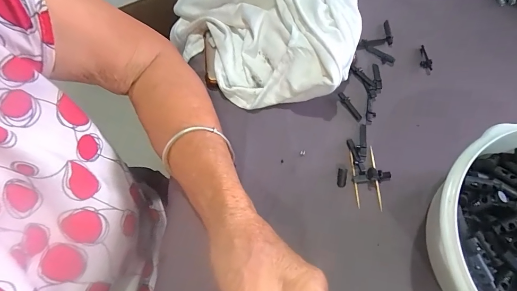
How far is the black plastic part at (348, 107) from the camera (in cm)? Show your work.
Endpoints: (338, 93), (361, 120)
Physical size: about 3.7 cm
Size in pixels = sqrt((361 - 338)^2 + (120 - 93)^2) = 35 px
Focal length: about 300 px
Depth = focal length * physical size / size in pixels = 300 * 3.7 / 35 = 31.7 cm
